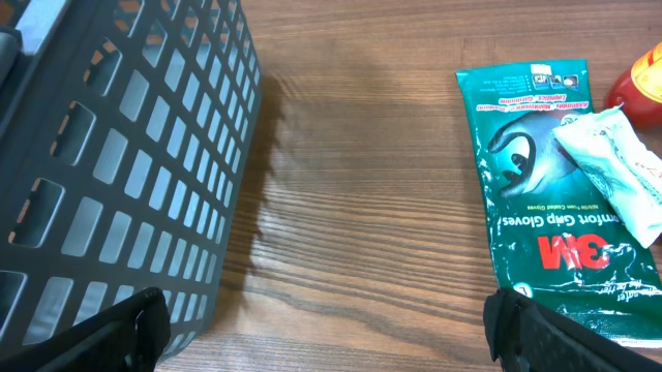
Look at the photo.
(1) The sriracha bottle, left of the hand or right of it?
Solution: Right.
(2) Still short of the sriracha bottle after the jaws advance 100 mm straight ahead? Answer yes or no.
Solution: Yes.
